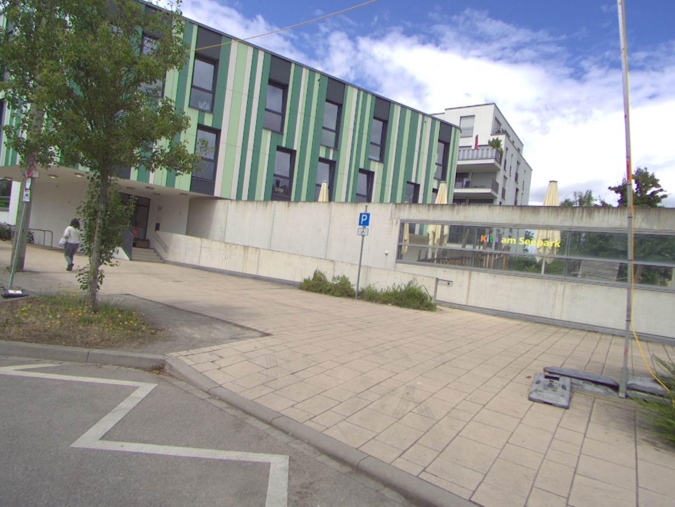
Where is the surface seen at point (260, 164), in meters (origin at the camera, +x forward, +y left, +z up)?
(22.20, 4.04, 4.48)

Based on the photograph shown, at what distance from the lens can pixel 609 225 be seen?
11.4 metres

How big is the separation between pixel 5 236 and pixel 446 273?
2719 centimetres

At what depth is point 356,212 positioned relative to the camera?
16.3 metres

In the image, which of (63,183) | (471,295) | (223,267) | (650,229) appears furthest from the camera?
(63,183)

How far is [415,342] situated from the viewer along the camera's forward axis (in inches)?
284

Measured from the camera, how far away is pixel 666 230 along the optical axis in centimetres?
1068

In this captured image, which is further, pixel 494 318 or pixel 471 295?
pixel 471 295

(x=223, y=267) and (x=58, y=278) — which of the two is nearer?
(x=58, y=278)

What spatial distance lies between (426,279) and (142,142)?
8789 millimetres

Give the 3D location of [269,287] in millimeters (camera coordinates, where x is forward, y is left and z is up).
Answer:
(14448, 2357, -1124)

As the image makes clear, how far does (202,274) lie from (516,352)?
40.4 feet

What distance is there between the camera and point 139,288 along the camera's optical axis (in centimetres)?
1072

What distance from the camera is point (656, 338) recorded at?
34.7ft

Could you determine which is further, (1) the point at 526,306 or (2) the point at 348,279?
(2) the point at 348,279

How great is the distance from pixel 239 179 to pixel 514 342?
55.4 feet

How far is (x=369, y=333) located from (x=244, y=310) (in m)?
2.85

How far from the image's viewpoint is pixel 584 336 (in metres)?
10.1

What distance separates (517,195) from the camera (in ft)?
168

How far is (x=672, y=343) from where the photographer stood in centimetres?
1039

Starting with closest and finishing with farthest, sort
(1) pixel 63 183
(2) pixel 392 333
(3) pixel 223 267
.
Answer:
(2) pixel 392 333 → (3) pixel 223 267 → (1) pixel 63 183

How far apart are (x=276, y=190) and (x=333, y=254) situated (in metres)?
8.06

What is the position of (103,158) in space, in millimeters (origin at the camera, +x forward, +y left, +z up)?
(6662, 3695, 1438)
